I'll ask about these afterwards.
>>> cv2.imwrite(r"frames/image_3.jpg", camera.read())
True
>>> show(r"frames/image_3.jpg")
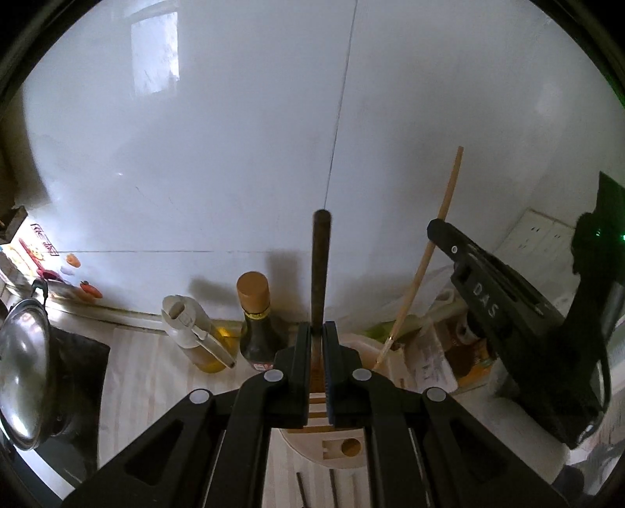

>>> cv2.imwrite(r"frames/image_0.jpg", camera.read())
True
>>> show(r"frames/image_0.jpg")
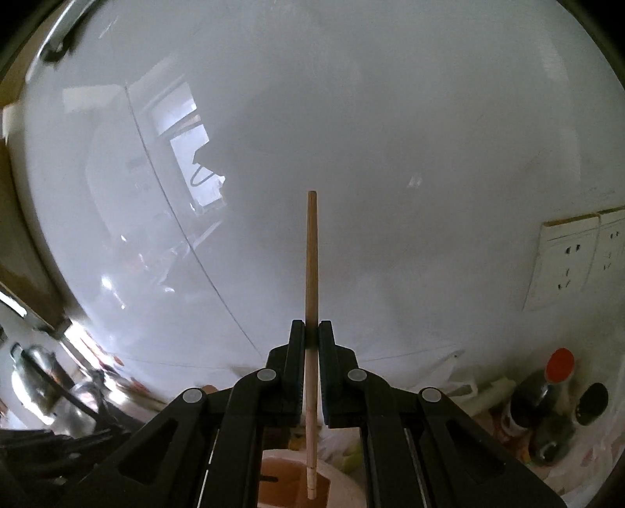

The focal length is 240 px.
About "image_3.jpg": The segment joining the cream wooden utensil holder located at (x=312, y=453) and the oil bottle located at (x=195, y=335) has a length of 19.9 centimeters.
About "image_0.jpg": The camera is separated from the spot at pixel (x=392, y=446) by 5.1 centimeters.
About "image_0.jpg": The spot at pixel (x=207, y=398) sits 6.9 centimeters from the camera.
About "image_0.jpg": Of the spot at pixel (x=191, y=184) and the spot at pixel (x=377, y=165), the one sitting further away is the spot at pixel (x=191, y=184).
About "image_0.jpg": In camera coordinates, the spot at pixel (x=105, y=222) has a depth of 16.0 centimeters.
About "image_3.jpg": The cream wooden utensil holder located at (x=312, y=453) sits 16.5 centimeters from the camera.
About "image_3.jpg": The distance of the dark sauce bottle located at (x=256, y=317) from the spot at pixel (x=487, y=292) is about 22.5 centimeters.
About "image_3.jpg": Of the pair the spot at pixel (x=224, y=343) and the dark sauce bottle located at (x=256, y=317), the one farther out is the spot at pixel (x=224, y=343).
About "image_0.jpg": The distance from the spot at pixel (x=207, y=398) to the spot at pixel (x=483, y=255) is 16.8 centimeters.
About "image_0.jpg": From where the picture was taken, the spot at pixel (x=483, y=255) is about 12.7 centimeters away.
